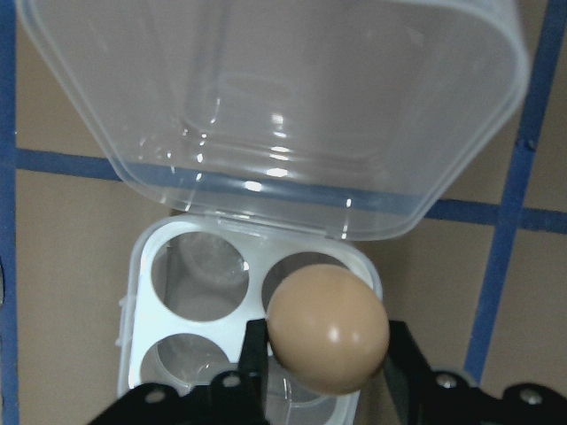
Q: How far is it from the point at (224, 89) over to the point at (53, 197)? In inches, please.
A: ~3.9 in
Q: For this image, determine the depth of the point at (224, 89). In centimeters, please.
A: ~18.5 cm
